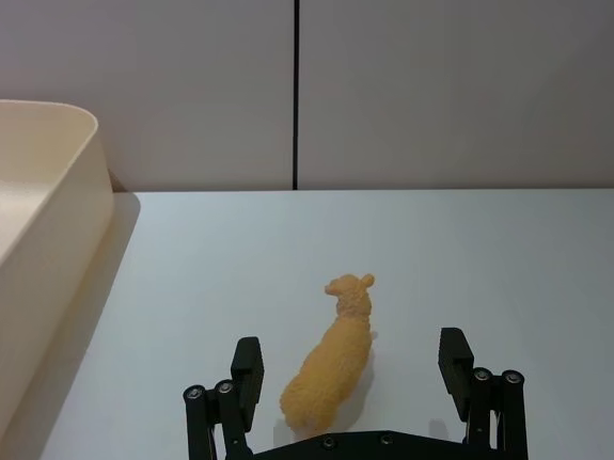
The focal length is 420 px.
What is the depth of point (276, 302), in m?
0.307
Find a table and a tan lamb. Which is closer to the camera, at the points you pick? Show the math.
Table: pixel (533, 267), depth ≈ 36.2 cm
Tan lamb: pixel (326, 376), depth ≈ 19.3 cm
Comparison: 19.3 < 36.2
Answer: tan lamb
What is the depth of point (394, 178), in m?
0.435
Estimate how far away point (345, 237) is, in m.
0.373
